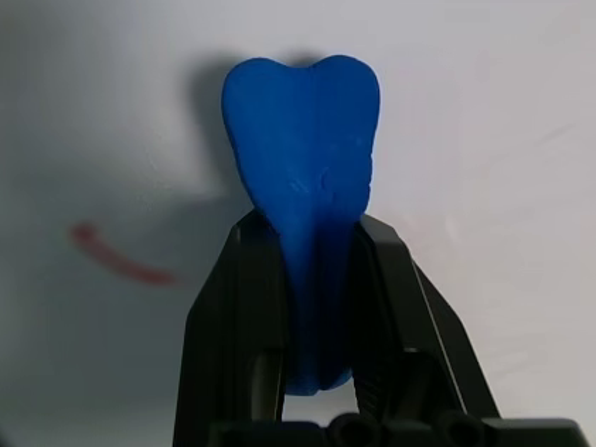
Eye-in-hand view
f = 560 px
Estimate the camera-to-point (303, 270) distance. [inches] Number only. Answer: 4.5
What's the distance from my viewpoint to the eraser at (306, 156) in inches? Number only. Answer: 4.7
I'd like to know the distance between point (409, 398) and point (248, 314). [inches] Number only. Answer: 1.1
